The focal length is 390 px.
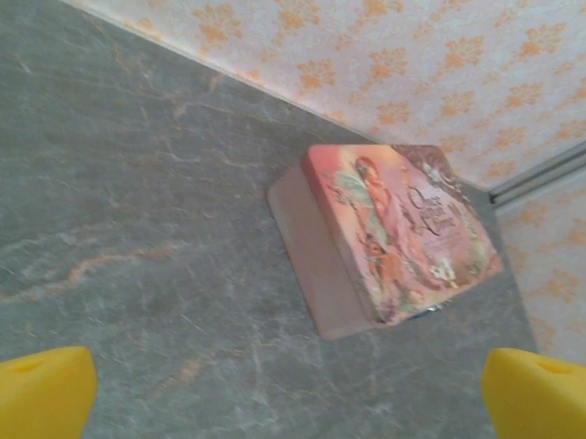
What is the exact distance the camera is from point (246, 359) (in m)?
0.333

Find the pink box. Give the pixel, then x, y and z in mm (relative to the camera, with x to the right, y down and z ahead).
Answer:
(387, 236), at (90, 16, 375)

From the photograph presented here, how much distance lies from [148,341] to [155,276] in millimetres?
52

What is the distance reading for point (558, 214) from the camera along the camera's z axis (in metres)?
0.709

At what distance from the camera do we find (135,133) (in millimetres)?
366

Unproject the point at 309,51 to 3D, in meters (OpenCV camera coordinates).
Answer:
(0.021, -0.212, 0.490)

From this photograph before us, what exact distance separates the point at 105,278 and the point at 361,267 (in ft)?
0.679

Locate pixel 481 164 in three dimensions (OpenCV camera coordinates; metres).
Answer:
(0.345, -0.102, 0.720)

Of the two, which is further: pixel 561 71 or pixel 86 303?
pixel 561 71

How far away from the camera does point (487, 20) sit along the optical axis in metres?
0.469

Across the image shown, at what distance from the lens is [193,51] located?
0.469 m

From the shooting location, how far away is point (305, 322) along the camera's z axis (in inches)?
15.14

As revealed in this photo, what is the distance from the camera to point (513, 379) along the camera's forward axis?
3.29 inches

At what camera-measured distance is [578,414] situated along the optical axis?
0.066 m

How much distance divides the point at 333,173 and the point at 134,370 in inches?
9.25

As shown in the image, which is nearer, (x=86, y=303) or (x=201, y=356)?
(x=86, y=303)

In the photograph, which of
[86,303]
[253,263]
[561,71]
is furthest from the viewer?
[561,71]

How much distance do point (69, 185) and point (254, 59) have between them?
28.5cm
